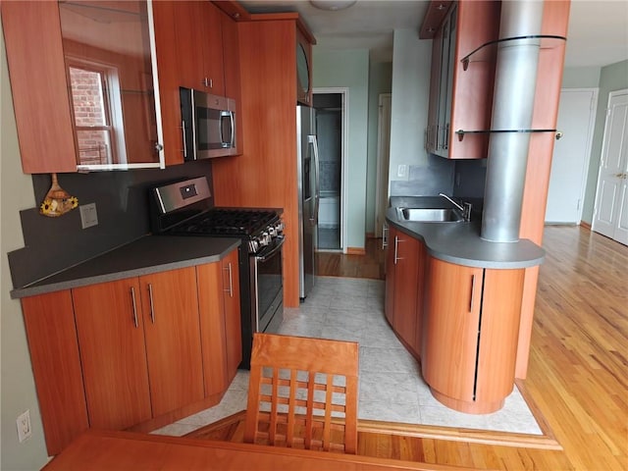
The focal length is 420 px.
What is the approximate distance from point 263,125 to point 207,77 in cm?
81

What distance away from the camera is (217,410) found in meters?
2.39

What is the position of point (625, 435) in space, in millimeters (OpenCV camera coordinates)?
(1616, 1036, 2197)

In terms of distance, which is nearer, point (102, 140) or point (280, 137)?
point (102, 140)

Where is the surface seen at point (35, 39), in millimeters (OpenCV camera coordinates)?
(-1061, -747, 1615)

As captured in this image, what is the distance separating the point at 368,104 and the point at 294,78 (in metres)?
2.50

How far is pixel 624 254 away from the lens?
5531 millimetres

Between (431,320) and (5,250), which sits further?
(431,320)

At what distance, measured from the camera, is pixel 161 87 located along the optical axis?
2193 mm

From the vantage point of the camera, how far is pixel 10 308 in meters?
1.72

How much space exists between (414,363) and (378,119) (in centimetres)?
416

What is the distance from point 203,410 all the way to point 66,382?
0.77m

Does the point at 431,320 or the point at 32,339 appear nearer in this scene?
the point at 32,339

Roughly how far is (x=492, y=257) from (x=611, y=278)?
3413 mm

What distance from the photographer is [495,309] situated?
86.3 inches

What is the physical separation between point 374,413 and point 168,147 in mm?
1849

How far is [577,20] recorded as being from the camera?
3914 mm

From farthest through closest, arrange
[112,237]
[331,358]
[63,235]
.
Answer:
[112,237] > [63,235] > [331,358]

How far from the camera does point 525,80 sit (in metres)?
2.18

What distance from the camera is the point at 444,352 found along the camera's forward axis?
2363mm

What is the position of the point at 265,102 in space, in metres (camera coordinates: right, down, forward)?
(-0.40, -1.10, 3.51)

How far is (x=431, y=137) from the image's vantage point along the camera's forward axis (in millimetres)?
3740

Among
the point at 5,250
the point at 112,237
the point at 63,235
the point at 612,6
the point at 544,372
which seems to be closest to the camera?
the point at 5,250
